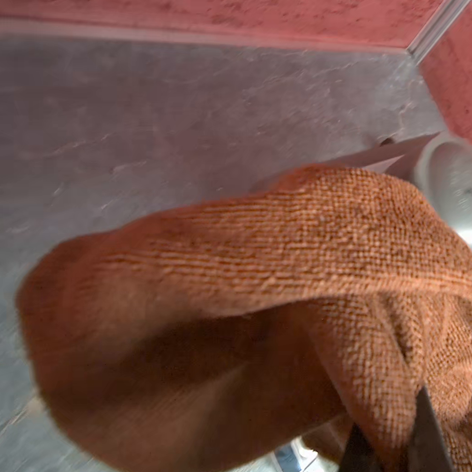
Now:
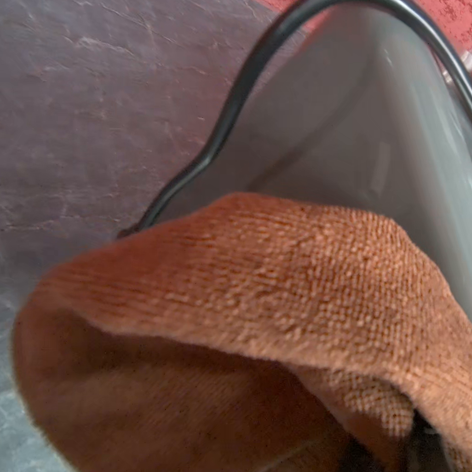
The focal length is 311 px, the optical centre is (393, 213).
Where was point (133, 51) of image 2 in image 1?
[152, 158]
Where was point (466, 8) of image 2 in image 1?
out of view
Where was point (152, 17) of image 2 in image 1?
[154, 118]
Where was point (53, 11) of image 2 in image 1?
[88, 157]
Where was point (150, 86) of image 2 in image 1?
[174, 182]
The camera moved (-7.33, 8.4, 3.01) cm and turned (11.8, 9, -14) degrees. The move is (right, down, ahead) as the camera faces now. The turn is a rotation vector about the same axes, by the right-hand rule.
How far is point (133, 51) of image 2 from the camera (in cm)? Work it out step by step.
Match in image 1: (152, 158)
Lens distortion: small, but non-square pixels can throw off triangulation
Depth by eye: about 30.2 cm
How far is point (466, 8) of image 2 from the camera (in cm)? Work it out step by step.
Match in image 1: out of view, so can't triangulate
Depth by eye: about 62.6 cm
